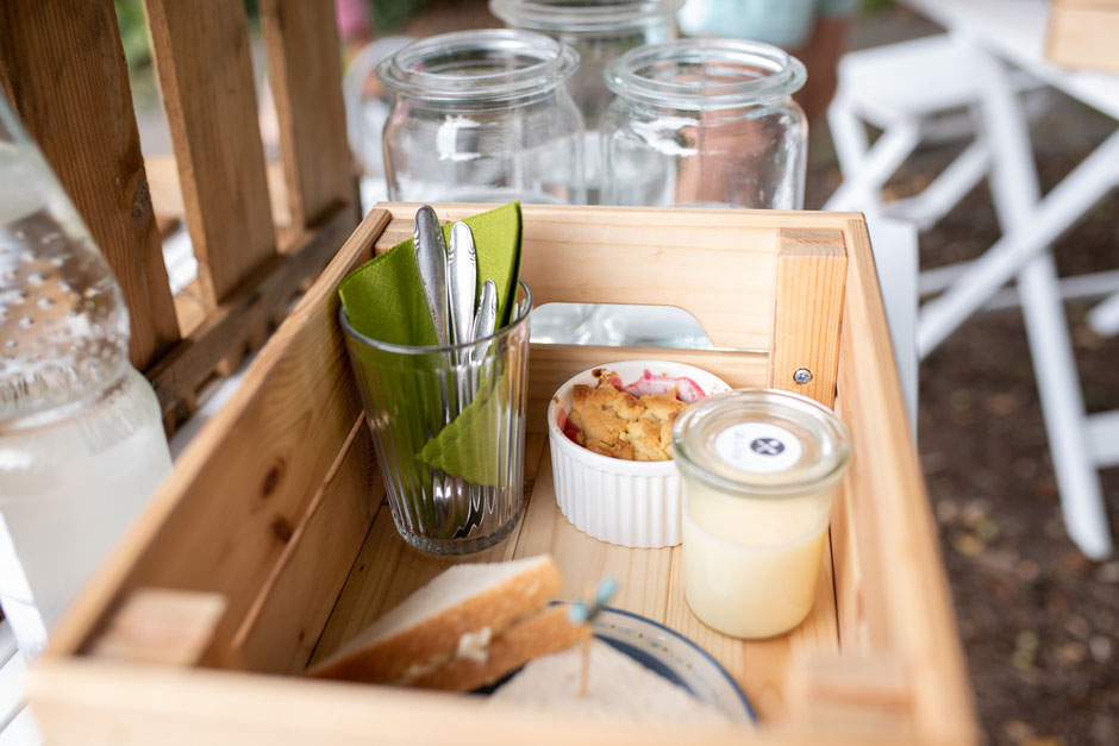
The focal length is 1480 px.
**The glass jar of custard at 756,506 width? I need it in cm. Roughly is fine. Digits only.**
6

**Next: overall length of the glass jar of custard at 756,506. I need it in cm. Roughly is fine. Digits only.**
11

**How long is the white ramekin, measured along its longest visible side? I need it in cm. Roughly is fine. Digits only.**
9

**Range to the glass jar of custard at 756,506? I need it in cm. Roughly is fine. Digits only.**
62

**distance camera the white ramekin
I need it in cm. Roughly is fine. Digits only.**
70

